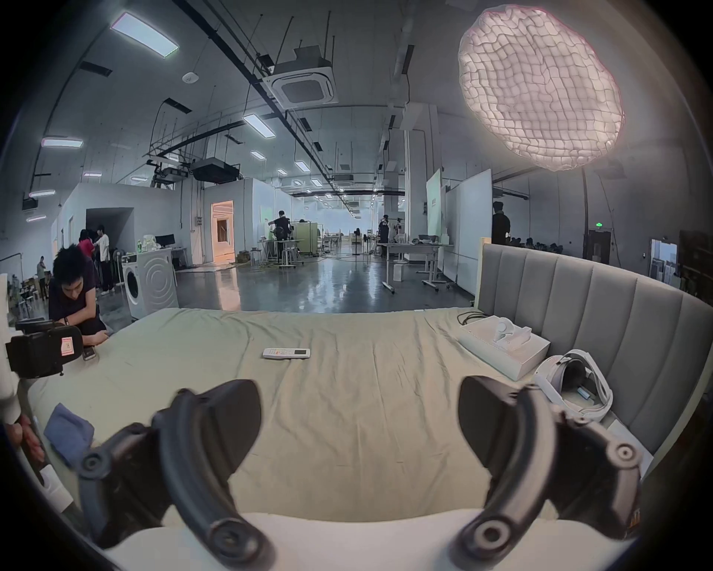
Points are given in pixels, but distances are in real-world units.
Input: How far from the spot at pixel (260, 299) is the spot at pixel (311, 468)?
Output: Best guess: 10.0 ft.
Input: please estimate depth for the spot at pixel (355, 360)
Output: That's 2.1 ft.
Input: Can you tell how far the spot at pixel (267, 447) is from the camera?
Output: 1.0 ft from the camera.
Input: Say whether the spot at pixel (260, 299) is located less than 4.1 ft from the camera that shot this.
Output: no
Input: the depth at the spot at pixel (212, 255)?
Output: I'd estimate 20.9 ft.
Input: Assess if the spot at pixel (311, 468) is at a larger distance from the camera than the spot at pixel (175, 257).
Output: no
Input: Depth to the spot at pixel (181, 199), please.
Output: It's 17.5 ft away.
